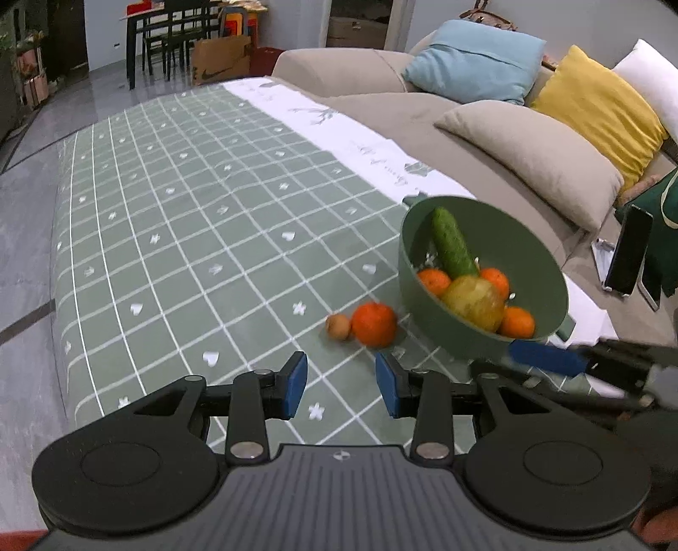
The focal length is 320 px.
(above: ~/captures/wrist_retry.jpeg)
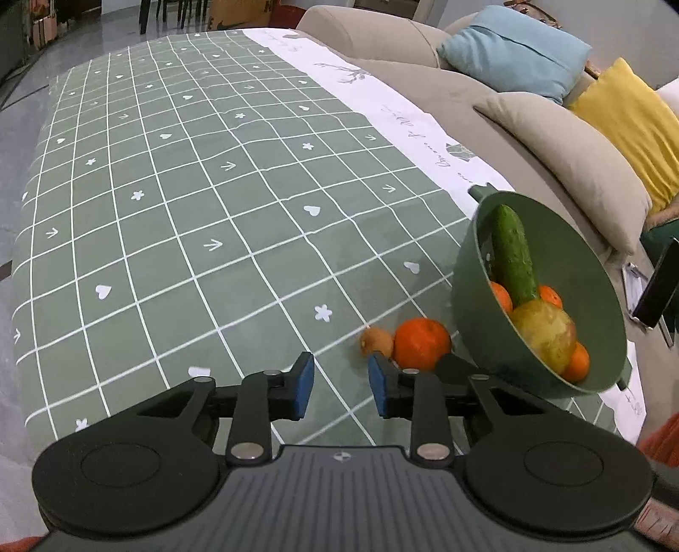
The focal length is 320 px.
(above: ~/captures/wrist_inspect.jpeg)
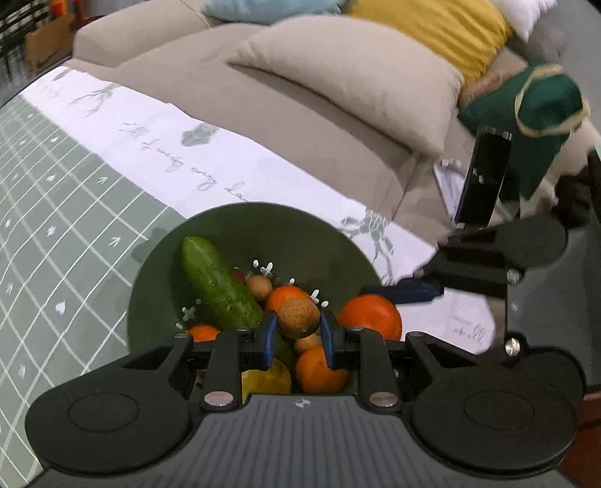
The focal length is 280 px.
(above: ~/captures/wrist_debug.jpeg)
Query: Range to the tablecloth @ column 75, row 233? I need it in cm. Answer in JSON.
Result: {"estimate_cm": 25}
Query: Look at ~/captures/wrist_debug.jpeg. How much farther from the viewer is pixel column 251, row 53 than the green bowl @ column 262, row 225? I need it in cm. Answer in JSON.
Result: {"estimate_cm": 19}
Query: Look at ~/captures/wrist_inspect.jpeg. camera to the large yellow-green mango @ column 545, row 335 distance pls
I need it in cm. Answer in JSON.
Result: {"estimate_cm": 18}
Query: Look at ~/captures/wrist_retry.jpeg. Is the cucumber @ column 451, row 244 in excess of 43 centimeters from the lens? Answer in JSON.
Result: {"estimate": false}
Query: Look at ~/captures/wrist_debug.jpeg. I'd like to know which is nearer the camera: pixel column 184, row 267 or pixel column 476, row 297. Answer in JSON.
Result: {"estimate": "pixel column 184, row 267"}
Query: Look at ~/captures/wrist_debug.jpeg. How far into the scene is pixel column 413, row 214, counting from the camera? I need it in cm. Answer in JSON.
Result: {"estimate_cm": 39}
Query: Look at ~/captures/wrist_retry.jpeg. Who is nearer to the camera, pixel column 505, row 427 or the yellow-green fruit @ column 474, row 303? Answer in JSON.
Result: {"estimate": "pixel column 505, row 427"}
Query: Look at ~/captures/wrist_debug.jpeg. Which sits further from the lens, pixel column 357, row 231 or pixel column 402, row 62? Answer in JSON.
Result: {"estimate": "pixel column 402, row 62"}
